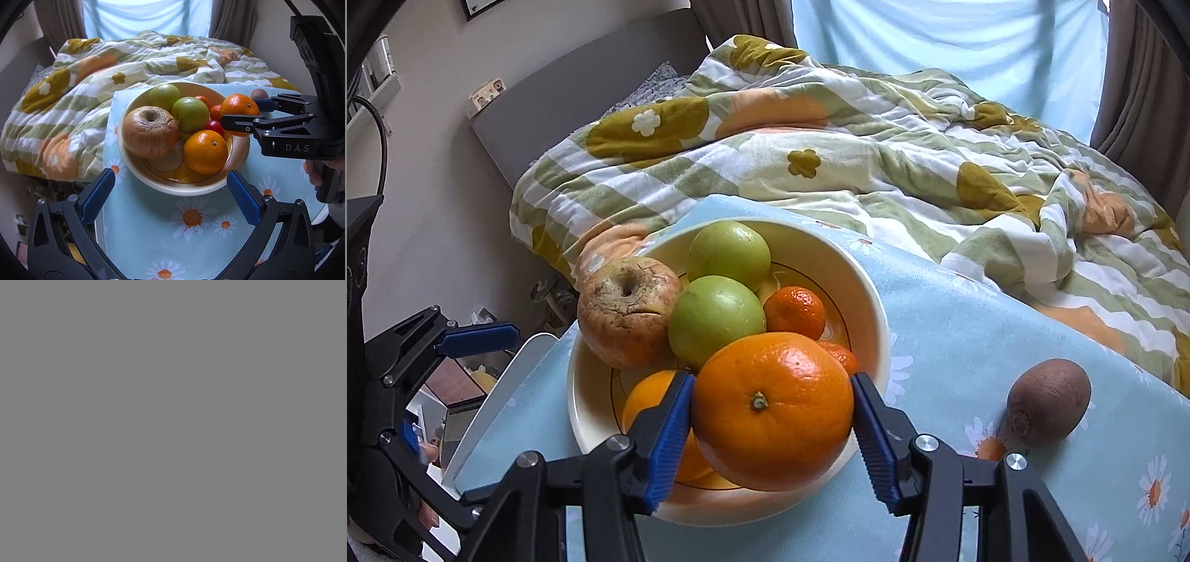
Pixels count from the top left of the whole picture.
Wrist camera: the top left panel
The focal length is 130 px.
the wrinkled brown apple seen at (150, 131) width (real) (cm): 6.8
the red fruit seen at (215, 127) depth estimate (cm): 19.4
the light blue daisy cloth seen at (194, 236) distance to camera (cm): 13.5
